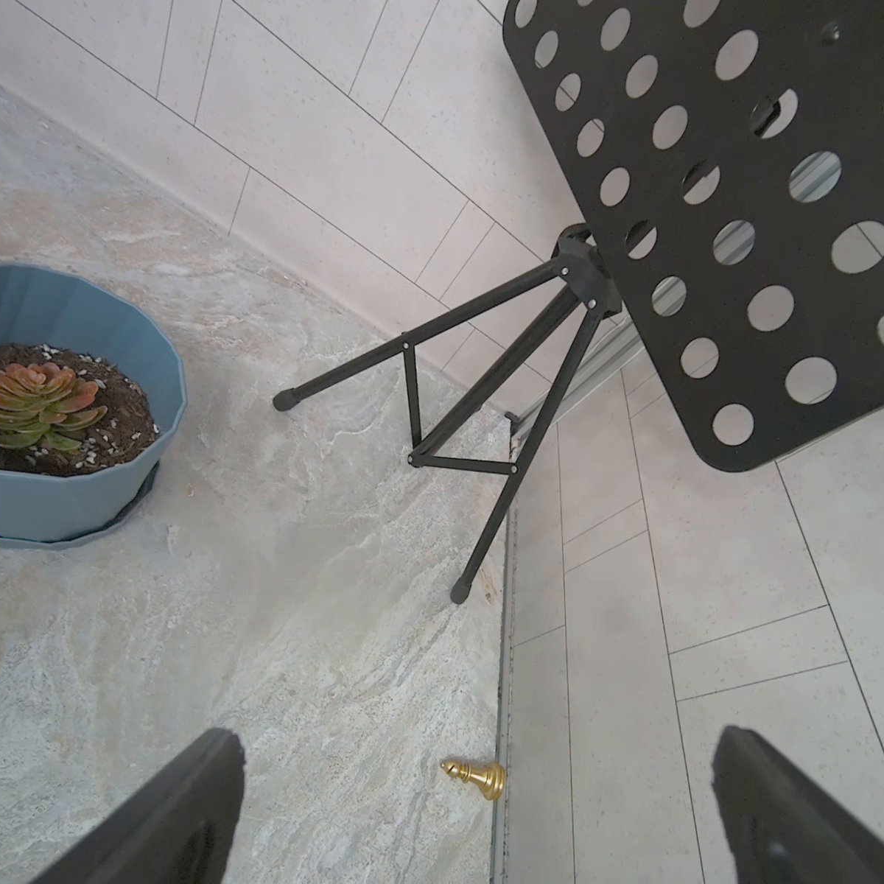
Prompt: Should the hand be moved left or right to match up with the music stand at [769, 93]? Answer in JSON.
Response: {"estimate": "right"}

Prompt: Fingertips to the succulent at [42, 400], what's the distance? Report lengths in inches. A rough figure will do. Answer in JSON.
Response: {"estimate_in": 14}

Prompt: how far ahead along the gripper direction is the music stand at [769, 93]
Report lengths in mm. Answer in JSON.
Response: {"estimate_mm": 263}

